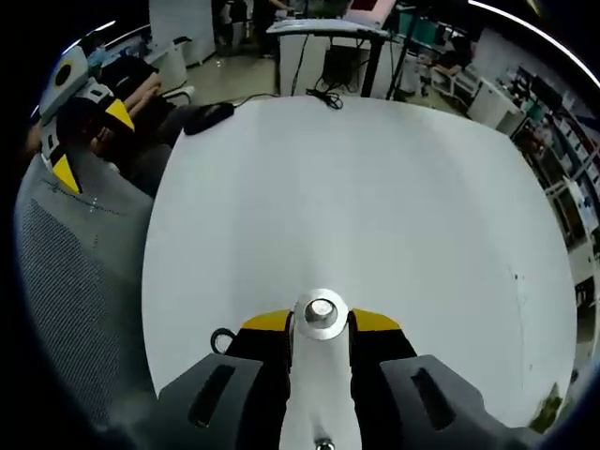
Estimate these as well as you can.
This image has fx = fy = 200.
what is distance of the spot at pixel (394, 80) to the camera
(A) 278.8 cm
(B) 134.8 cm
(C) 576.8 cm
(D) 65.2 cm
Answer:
(B)
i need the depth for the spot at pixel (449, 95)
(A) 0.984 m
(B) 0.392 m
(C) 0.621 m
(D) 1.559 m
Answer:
(D)
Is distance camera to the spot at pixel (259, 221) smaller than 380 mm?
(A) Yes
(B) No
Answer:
(A)
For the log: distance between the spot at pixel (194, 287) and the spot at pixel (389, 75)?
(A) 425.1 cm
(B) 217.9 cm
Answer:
(B)
